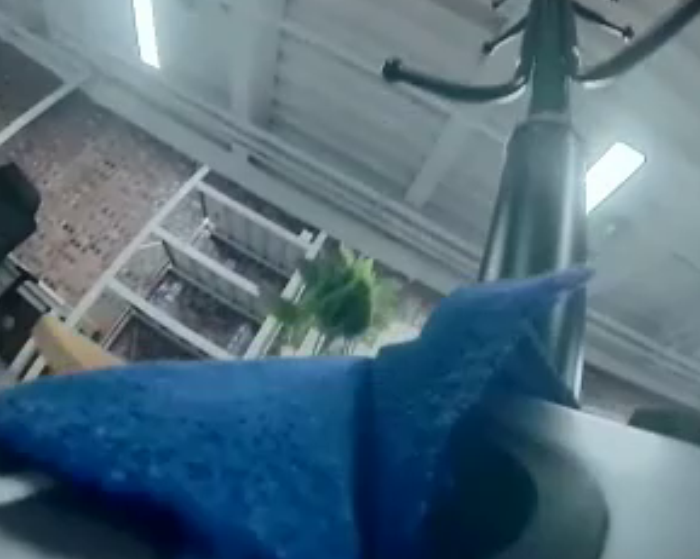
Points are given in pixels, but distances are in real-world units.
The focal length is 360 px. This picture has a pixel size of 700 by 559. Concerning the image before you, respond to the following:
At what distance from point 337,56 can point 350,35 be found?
0.218 m

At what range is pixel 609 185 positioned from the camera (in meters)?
1.611

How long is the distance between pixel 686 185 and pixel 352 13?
105.44 inches

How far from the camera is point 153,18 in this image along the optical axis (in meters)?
2.006

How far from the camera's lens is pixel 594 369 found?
3.258 metres

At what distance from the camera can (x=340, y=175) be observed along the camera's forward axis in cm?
291.2

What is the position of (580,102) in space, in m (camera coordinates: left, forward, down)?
(-1.447, 1.835, -1.059)

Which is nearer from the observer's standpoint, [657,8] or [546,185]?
[546,185]

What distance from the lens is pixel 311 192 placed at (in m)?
3.303

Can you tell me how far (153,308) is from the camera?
6.690ft

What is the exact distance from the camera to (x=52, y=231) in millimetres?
2613

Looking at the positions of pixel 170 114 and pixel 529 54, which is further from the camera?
pixel 170 114

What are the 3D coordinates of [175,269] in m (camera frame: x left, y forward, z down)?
(1.343, 2.755, -0.038)

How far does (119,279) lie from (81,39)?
272.2cm

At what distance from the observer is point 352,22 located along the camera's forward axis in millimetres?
2072

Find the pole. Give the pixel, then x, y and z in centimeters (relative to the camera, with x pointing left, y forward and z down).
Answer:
(534, 187), at (-10.1, 18.1, -4.8)

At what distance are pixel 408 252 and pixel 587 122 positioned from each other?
1.862 meters

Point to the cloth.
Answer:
[287, 451]

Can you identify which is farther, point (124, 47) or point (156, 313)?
point (124, 47)
